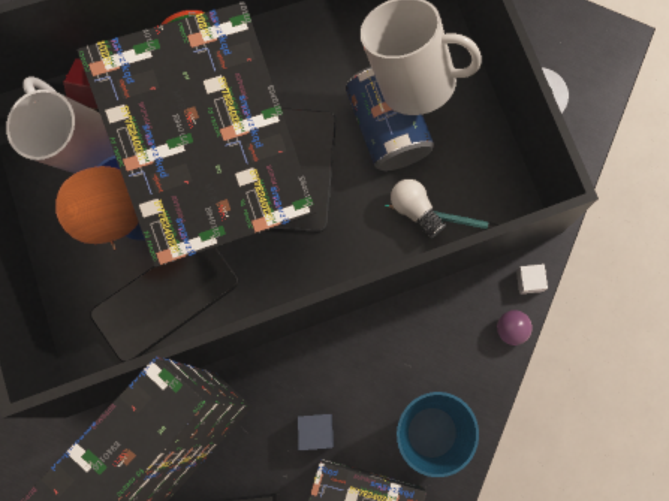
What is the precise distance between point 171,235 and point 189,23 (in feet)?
0.66

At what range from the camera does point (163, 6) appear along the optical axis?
98.6cm

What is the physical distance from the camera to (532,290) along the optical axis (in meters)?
0.98

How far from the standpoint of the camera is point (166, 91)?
820 millimetres

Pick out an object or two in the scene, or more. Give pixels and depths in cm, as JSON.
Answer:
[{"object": "phone", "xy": [162, 302], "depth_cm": 100.1}, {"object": "cube", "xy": [315, 431], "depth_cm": 94.4}, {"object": "ball", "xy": [514, 328], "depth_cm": 95.1}, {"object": "mug", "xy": [51, 127], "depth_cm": 100.3}]

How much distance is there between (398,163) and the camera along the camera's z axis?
39.45 inches

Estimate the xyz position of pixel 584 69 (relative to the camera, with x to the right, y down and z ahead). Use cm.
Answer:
(31.6, -22.9, 104.7)

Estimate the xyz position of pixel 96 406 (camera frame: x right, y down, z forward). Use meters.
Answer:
(-0.259, 0.170, 0.989)

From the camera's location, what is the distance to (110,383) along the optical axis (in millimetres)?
860

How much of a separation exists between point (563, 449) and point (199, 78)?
3.750ft

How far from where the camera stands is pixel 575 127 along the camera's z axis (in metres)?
1.03

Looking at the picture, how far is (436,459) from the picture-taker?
3.114ft

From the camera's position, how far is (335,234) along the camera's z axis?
1.02 metres
